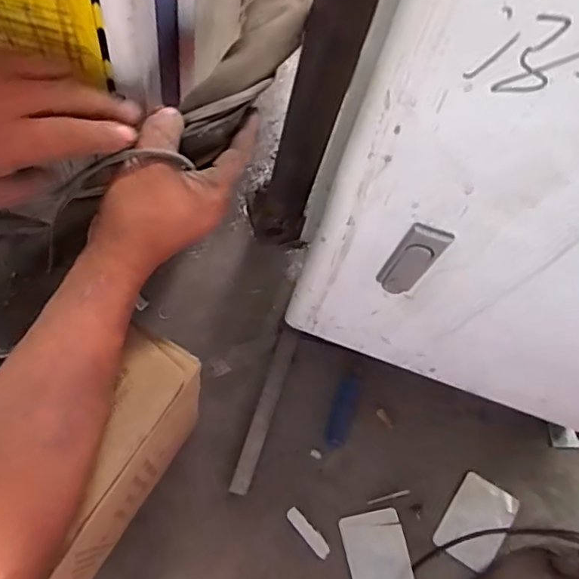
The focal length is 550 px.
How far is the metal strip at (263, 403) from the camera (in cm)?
67.4
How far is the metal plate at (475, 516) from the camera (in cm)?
65.1
